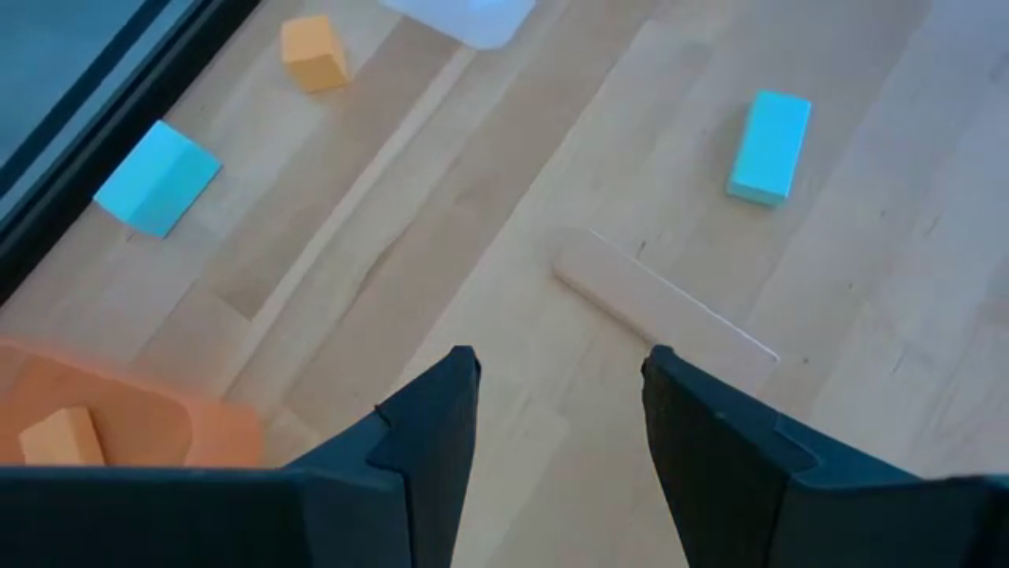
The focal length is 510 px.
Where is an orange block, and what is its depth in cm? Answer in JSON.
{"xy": [63, 434], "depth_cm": 27.3}
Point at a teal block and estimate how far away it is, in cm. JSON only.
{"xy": [770, 145], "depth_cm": 27.9}
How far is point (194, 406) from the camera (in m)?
0.28
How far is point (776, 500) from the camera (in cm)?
5.9
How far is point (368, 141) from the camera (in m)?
0.32
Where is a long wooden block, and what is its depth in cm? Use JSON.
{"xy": [662, 308], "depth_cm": 27.4}
